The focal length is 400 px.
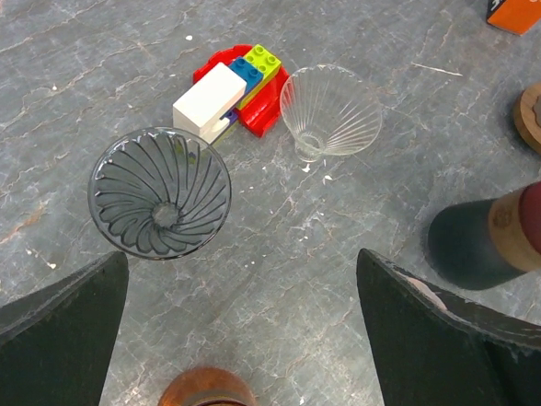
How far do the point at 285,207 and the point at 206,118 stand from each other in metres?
0.128

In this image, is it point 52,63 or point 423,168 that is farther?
point 423,168

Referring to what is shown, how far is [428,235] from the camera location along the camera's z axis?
0.427 metres

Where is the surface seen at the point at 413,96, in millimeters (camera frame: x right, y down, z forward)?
(172, -129, 495)

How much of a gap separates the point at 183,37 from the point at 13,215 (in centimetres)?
26.5

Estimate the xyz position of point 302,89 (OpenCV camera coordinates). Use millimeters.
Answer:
(34, -124, 440)

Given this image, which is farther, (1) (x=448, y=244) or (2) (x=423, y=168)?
(2) (x=423, y=168)

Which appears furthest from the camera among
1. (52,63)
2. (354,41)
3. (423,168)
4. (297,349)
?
(354,41)

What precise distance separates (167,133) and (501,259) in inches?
11.85

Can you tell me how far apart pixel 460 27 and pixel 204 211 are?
0.449 metres

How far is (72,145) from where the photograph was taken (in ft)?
1.268

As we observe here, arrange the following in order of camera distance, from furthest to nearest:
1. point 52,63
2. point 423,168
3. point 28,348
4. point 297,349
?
point 423,168, point 52,63, point 297,349, point 28,348

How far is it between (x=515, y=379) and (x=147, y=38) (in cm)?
47.1

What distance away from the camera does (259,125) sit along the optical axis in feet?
1.363

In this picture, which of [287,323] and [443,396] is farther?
[287,323]

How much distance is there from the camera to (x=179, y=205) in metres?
0.368

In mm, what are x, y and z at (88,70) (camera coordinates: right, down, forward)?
(-195, -142, 416)

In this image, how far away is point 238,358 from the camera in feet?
1.172

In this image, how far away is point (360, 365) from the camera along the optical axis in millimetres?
378

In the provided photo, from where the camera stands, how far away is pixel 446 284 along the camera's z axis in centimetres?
42.4

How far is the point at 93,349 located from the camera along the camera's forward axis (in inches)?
4.33

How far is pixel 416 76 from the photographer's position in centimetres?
50.6

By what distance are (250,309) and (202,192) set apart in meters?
0.121
